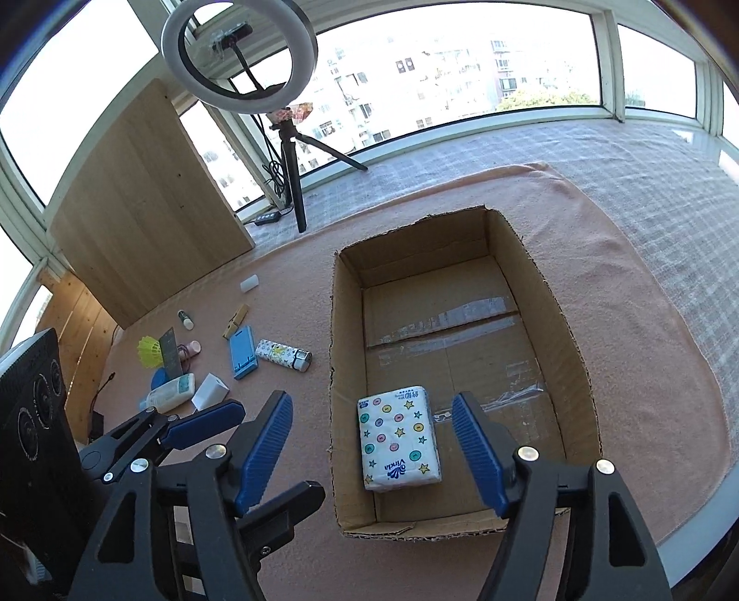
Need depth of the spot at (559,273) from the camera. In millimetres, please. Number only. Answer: 249
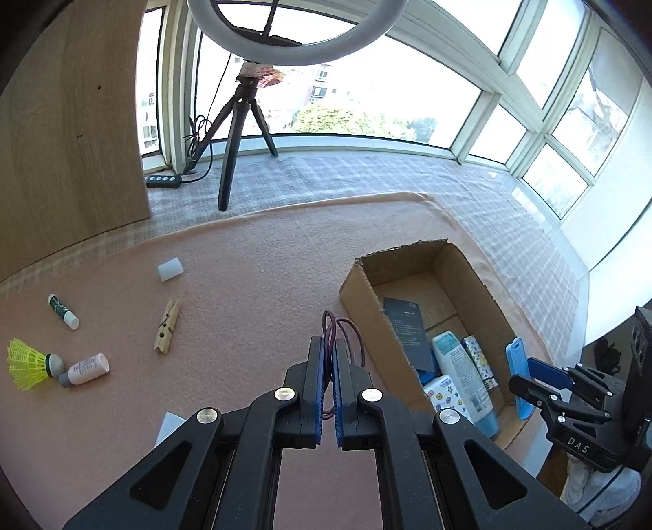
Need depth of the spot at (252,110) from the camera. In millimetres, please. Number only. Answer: 309
